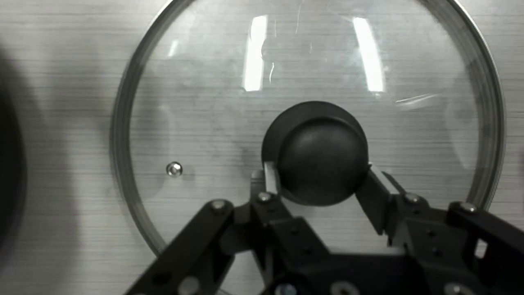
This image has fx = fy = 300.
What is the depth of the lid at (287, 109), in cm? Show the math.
True size ≈ 25.8 cm
Endpoints: (112, 134), (498, 80)
Size in pixels = √((498 - 112)² + (134 - 80)²) = 390 px
Distance = focal length × true size / size in pixels = 300 × 25.8 / 390 = 19.8 cm
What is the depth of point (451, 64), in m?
0.199
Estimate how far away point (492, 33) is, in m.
0.196
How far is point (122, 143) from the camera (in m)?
0.204
